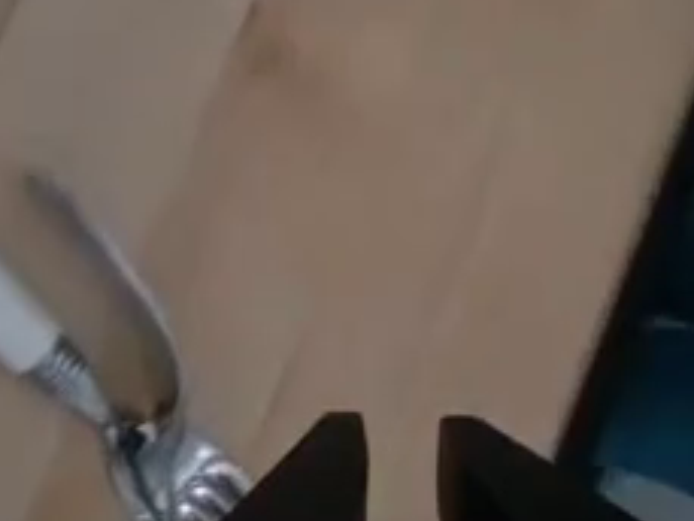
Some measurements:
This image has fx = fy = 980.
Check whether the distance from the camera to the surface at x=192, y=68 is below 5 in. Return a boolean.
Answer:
False
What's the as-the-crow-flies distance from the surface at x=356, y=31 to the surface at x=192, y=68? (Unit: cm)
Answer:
Somewhere around 4.5 cm.
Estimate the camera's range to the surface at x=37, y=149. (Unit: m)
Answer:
The camera is 0.196 m from the surface at x=37, y=149.
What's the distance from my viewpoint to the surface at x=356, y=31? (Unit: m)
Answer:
The surface at x=356, y=31 sits about 0.237 m away.
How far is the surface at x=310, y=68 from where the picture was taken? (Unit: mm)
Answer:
231 mm from the camera.
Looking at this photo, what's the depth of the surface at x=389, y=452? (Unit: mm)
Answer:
261 mm.
